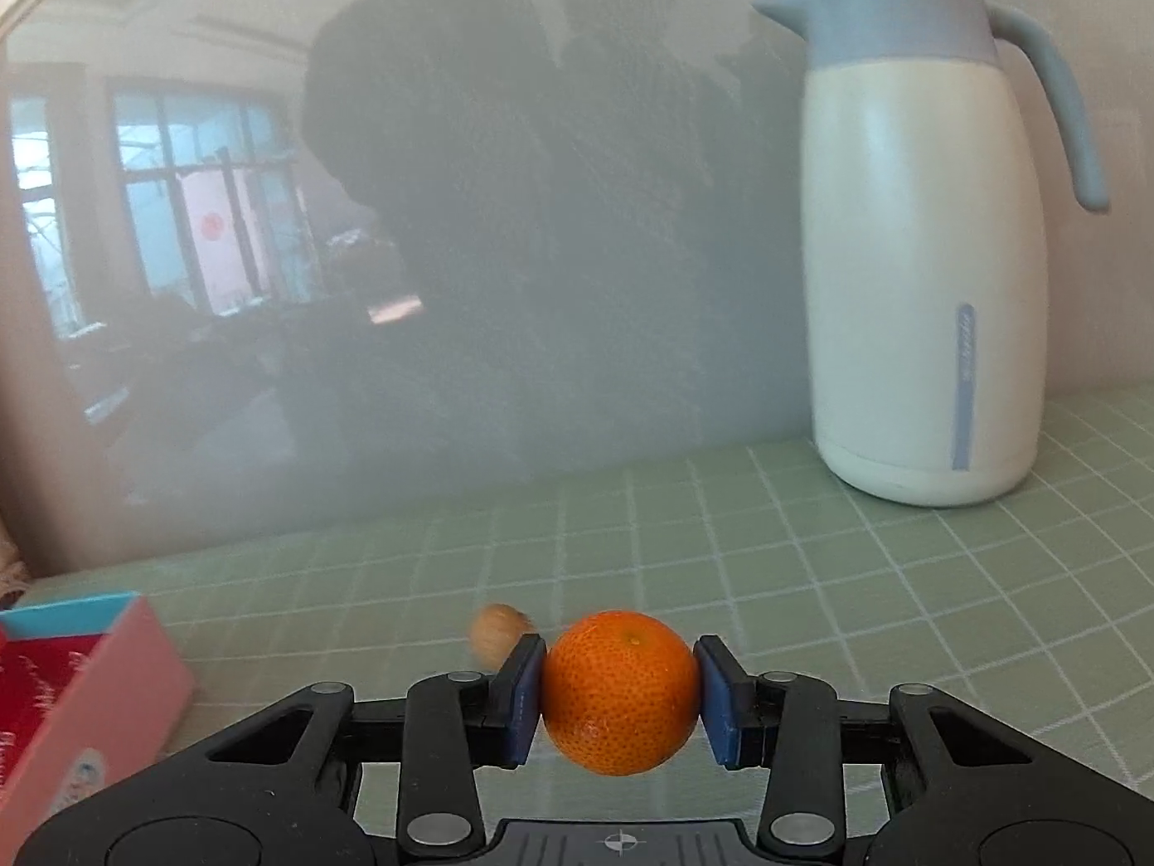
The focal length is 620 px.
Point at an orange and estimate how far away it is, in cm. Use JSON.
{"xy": [619, 693], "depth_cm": 11.8}
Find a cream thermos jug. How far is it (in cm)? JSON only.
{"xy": [923, 225], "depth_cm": 21.7}
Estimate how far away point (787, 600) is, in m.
0.243
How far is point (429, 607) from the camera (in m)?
0.278
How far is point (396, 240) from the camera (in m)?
0.333
